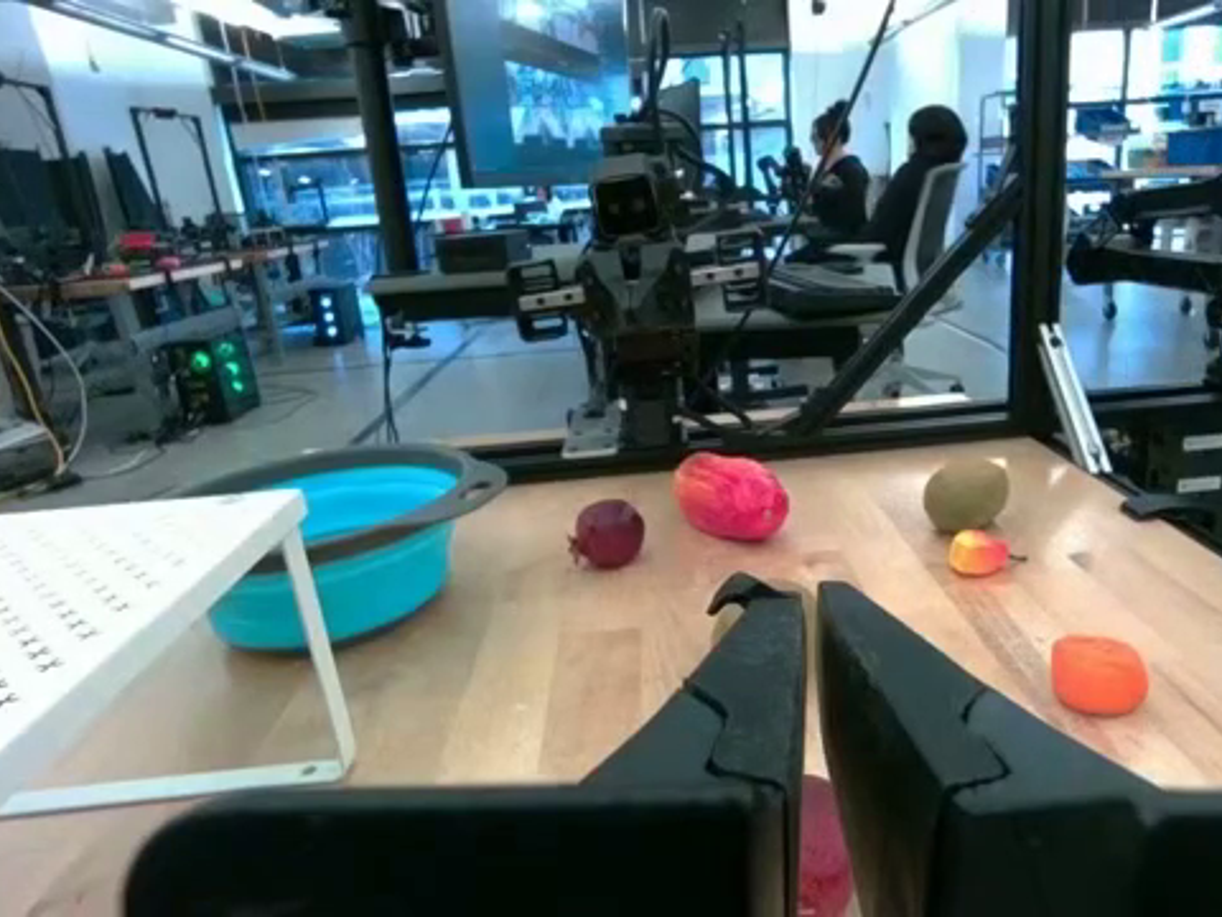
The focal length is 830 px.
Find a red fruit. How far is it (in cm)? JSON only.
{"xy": [609, 531], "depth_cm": 56.1}
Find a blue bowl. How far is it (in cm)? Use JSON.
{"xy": [390, 492], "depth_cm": 58.6}
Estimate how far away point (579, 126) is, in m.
1.31
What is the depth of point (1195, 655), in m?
0.42
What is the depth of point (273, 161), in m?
5.03
